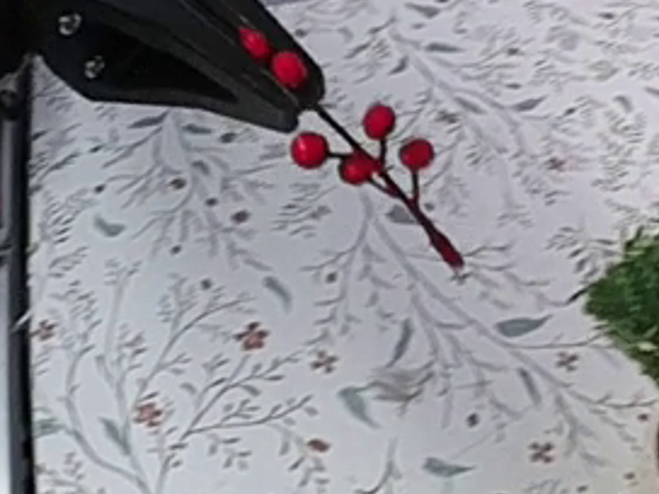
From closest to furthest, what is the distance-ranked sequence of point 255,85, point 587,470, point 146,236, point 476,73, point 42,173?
point 255,85 < point 587,470 < point 146,236 < point 42,173 < point 476,73

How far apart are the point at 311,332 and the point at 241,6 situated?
32.3 centimetres

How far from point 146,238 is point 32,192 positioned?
10.3cm

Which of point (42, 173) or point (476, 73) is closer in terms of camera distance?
point (42, 173)

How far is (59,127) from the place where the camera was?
61.6 centimetres

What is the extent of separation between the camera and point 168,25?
178mm

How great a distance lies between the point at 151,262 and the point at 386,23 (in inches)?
12.38

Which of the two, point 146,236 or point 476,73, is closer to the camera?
point 146,236

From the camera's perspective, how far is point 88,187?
1.876 ft

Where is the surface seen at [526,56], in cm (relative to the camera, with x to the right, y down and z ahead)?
(16.5, -15.5, 66.1)

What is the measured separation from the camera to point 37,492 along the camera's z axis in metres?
0.42

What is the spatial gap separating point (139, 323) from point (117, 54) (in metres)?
0.31

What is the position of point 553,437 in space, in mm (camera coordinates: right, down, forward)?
(121, 105, 433)

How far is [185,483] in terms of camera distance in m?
0.42

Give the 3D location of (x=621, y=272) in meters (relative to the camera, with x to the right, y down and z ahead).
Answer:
(0.111, 0.011, 0.302)

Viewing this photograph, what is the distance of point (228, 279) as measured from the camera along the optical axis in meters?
0.52

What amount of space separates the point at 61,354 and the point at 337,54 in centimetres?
34.0

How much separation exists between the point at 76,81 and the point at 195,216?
338mm

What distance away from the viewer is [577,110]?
24.11 inches

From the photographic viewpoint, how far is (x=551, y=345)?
47.4 cm

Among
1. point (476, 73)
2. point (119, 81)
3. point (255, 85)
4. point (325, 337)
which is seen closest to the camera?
point (255, 85)

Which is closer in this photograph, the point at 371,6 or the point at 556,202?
the point at 556,202

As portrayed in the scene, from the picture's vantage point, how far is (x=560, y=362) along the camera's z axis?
46.6 cm
